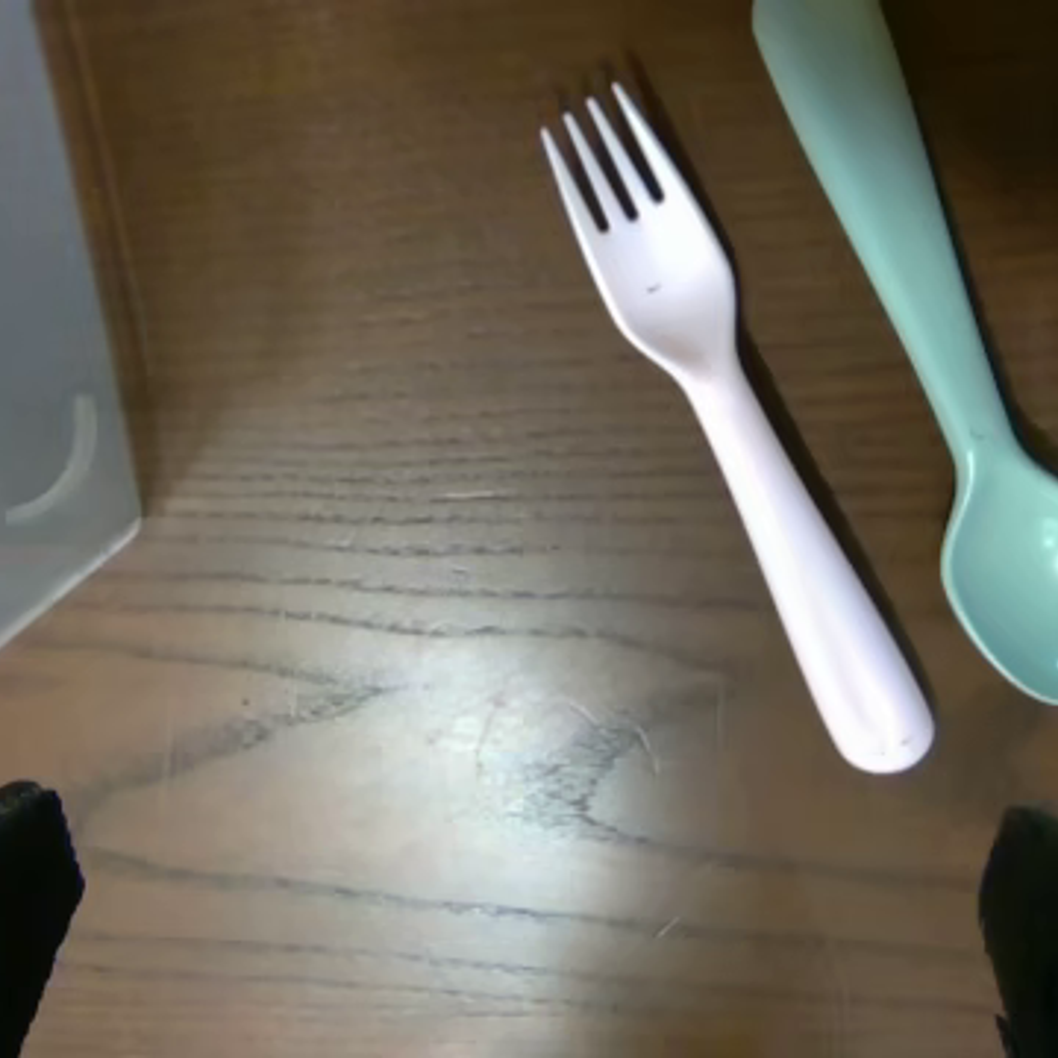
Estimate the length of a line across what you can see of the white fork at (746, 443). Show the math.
Real size ≈ 14.0 cm
Edges: (626, 202), (907, 765)
Apparent size = √((907 - 626)² + (765 - 202)²) = 629 px
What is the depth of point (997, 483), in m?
0.195
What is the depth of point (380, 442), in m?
0.216
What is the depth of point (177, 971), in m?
0.270
